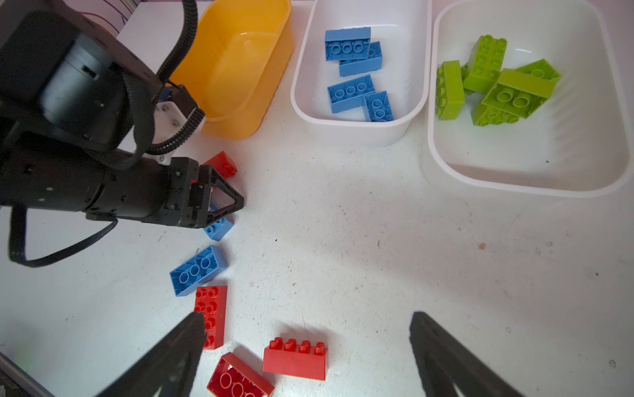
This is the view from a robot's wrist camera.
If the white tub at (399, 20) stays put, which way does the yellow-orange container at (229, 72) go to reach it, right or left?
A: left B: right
B
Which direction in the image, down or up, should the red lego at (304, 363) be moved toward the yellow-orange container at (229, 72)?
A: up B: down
A
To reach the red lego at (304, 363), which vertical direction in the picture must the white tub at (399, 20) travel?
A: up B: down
B
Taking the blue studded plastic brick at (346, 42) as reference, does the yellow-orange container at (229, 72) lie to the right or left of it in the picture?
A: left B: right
A
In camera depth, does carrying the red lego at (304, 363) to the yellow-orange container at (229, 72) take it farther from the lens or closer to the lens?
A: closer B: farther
B
